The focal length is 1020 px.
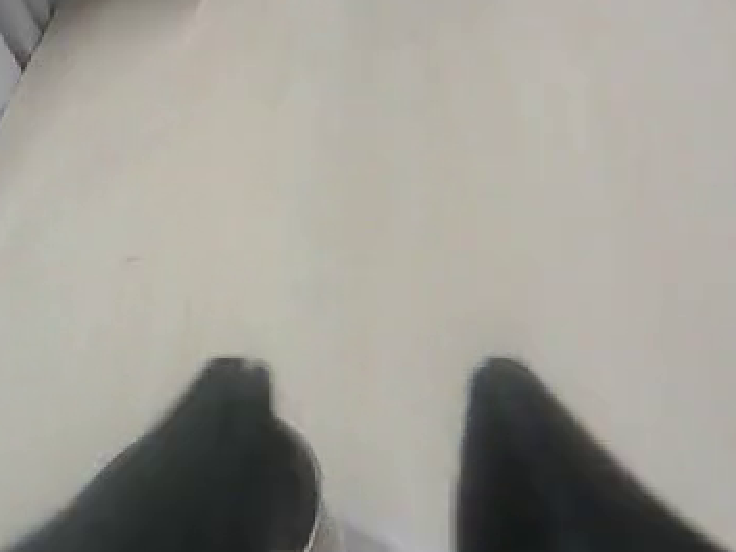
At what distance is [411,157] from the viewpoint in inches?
21.30

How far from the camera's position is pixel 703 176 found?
1.544ft

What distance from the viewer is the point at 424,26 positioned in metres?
0.636

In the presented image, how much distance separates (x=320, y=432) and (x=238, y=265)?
423mm

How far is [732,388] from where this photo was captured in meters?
0.385

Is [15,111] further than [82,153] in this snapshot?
Yes

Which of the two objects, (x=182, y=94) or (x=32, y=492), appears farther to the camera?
(x=182, y=94)

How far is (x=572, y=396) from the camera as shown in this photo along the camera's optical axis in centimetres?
40.3

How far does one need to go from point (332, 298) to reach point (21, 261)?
0.638 ft

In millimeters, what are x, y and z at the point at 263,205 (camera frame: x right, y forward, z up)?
(-56, 545, 38)

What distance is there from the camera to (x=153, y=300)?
511mm

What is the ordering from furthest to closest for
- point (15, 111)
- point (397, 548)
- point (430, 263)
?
1. point (15, 111)
2. point (430, 263)
3. point (397, 548)

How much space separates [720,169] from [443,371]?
164mm

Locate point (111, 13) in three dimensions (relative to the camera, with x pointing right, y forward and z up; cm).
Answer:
(-19.5, 77.0, 20.0)

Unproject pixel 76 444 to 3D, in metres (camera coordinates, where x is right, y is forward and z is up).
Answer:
(-0.127, 0.455, -0.073)

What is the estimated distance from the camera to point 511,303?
446 mm

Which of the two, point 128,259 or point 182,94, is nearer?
point 128,259

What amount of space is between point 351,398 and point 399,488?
1.8 centimetres

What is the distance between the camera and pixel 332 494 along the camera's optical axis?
0.084 metres

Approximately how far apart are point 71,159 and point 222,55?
12.3 cm

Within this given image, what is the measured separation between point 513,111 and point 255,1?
0.862ft

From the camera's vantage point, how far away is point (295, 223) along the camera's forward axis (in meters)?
0.527

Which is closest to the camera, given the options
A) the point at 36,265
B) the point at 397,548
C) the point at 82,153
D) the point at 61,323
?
the point at 397,548
